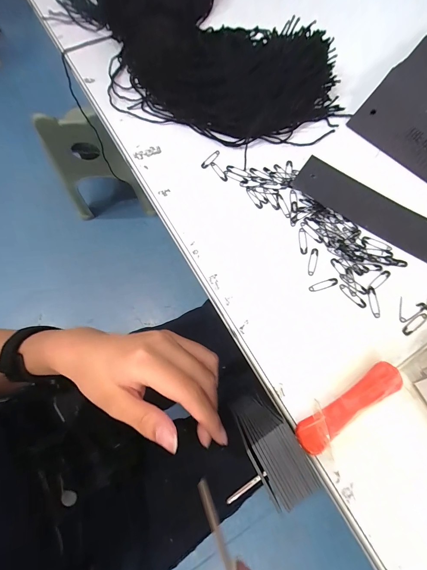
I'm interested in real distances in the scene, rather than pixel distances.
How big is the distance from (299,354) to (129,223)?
0.983 meters

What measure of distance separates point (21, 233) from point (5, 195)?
181 mm

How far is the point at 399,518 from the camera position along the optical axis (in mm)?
131

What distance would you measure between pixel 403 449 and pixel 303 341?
71 millimetres

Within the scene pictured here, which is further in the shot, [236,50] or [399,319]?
[236,50]

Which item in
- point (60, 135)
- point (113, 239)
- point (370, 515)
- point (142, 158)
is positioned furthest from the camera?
point (113, 239)

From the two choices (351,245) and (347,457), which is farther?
(351,245)

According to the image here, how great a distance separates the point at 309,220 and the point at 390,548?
0.177 metres

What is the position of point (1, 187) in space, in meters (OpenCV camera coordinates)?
(-0.952, -0.439, 1.201)

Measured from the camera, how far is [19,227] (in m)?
1.292

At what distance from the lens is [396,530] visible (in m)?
0.129

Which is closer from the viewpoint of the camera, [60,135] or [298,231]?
[298,231]

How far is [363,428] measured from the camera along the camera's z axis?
0.465 ft

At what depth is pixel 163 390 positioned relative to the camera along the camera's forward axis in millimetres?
179

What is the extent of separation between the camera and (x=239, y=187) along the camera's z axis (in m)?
0.189

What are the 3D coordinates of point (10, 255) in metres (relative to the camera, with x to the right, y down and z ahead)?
(-1.046, -0.152, 1.377)

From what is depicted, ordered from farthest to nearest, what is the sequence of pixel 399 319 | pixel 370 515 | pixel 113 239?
pixel 113 239
pixel 399 319
pixel 370 515

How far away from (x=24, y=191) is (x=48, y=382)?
121.3cm

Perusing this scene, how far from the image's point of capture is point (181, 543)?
0.375m

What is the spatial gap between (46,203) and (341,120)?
4.112 feet

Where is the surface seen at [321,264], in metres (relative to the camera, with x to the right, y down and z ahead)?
(0.069, -0.013, 0.171)

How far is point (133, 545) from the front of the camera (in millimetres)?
347

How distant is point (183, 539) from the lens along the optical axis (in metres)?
0.376
